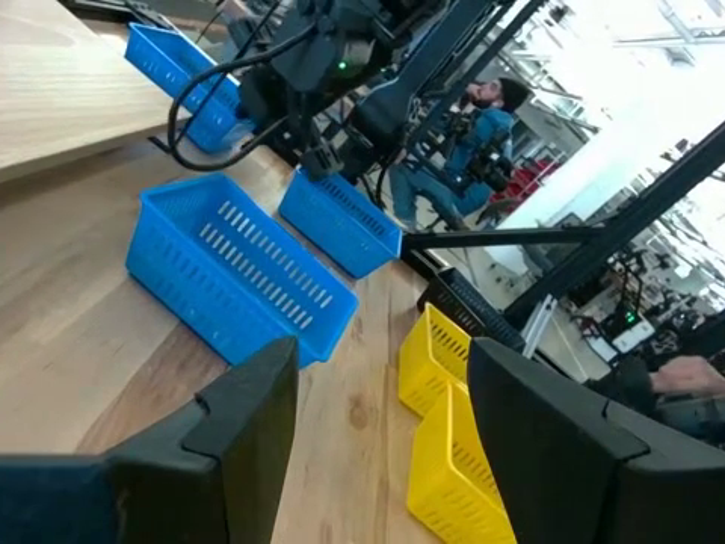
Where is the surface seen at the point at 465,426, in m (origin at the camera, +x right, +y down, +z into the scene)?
(0.089, 0.134, 0.425)

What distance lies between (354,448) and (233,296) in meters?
0.149

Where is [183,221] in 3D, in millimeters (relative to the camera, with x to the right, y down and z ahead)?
(-136, -38, 367)

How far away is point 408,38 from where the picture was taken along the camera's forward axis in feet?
1.451

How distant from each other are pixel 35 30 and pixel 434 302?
517 mm

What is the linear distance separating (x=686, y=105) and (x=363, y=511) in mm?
3779

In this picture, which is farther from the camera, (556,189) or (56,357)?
(556,189)

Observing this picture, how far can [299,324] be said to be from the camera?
0.413 m

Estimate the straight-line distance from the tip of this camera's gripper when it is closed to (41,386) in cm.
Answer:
19.9

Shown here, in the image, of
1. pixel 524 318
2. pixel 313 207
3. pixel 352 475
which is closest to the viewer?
pixel 352 475

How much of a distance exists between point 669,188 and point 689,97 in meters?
3.242

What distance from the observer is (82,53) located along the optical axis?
0.403 m

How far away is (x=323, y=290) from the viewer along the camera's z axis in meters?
0.403

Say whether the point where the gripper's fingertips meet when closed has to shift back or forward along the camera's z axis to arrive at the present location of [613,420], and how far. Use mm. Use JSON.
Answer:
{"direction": "back", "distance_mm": 41}

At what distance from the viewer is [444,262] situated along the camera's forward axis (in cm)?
81.7

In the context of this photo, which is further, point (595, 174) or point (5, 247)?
point (595, 174)

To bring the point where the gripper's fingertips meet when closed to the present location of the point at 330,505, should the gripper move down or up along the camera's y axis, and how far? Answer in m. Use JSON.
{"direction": "down", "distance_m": 0.125}

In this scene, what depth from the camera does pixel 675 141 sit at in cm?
322.1

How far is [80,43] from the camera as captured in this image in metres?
0.416

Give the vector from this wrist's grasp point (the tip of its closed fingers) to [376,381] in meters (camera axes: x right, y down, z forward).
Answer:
(0.006, 0.081, 0.342)

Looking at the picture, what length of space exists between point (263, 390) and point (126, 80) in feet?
1.446

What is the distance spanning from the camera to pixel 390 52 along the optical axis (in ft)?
1.426

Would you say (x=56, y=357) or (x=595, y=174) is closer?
(x=56, y=357)

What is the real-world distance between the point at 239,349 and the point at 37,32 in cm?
29.9

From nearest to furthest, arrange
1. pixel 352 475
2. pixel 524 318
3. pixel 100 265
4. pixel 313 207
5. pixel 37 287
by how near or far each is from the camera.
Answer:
pixel 37 287, pixel 100 265, pixel 352 475, pixel 313 207, pixel 524 318

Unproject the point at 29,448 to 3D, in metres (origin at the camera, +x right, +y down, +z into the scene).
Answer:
(-0.142, 0.075, 0.202)

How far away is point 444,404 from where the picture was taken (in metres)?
0.390
